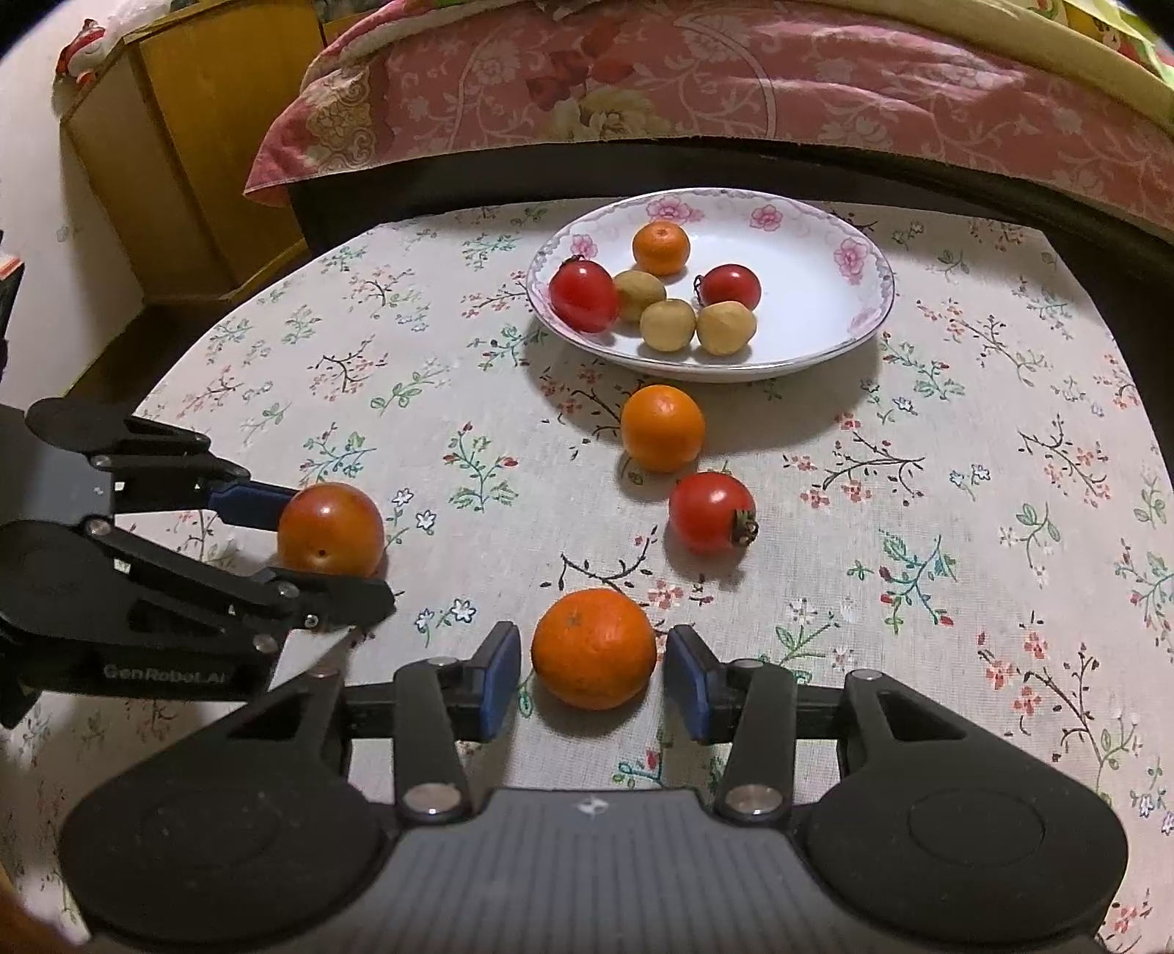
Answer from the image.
1. is the small red tomato @ (710, 511) more than 50 mm across
No.
2. From the camera's point of view, does the large orange-red tomato @ (331, 529) need to move closer or farther to get to the white floral plate @ (822, 243)?
Farther.
3. in the image, relative to the small red tomato @ (710, 511), is the large orange-red tomato @ (331, 529) left or right?
Left.
4. The white floral plate @ (822, 243) is the target. Which way does the large orange-red tomato @ (331, 529) have to move in the image to reach it, right or left?
Right.
5. Against the white floral plate @ (822, 243) as a reference, what is the depth of the small red tomato @ (710, 511) relative to the camera? Answer farther or closer.
Closer.
6. From the large orange-red tomato @ (331, 529), which vertical direction in the image leads to the white floral plate @ (822, 243)? Say up or down.
Up.
7. In the photo, compared with the white floral plate @ (822, 243), is the small red tomato @ (710, 511) down or up?
Down.
